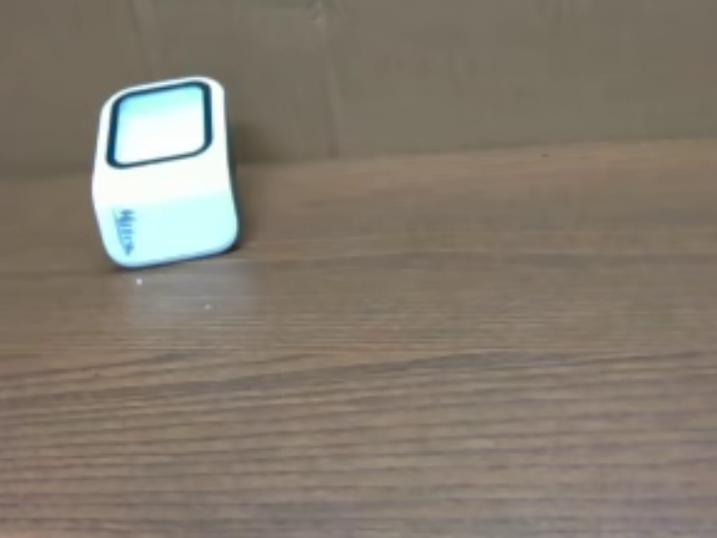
how wide would u say the white scanner is
(in centimetres) A rough figure will do. Return JSON.

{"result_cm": 9}

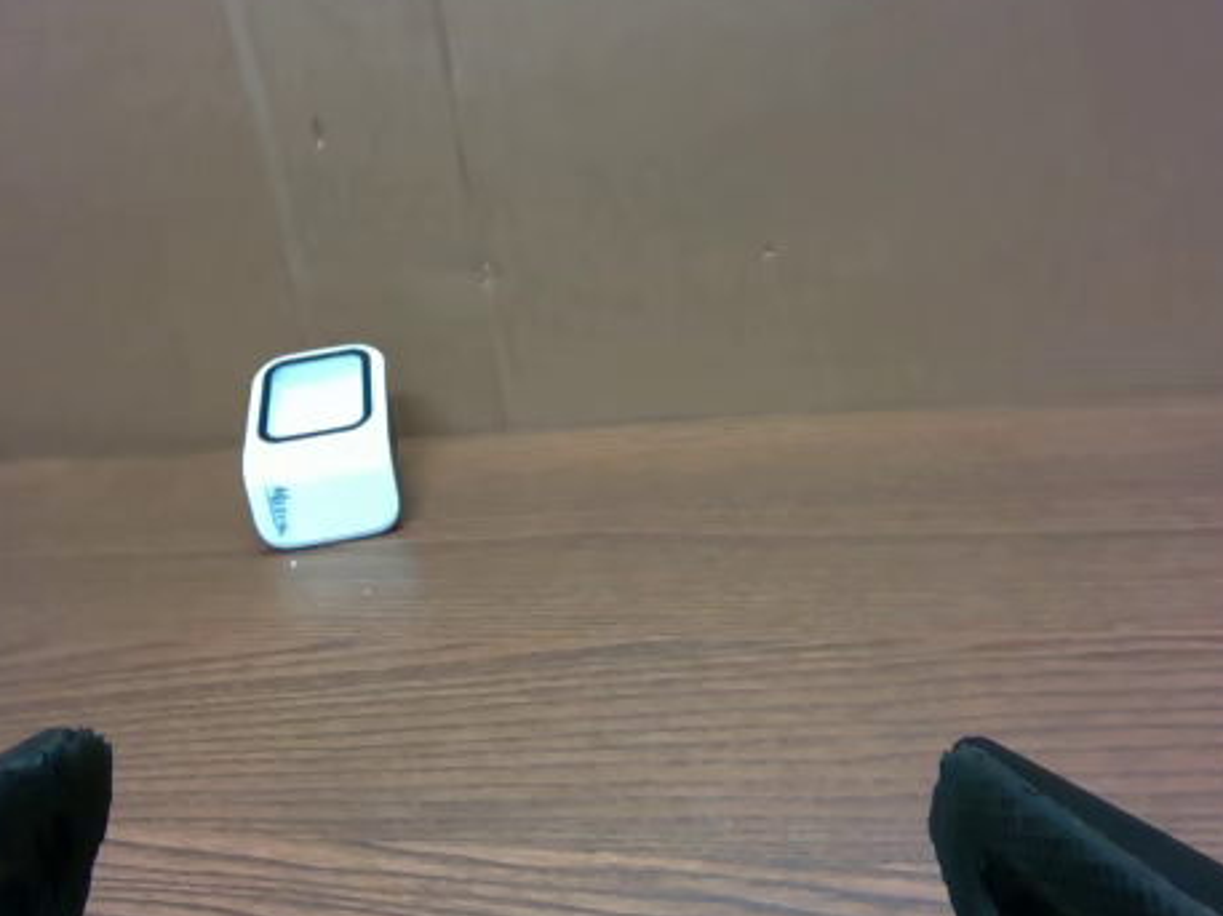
how wide would u say the scanner is
(in centimetres) A rough figure will do. Return JSON.

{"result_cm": 9}

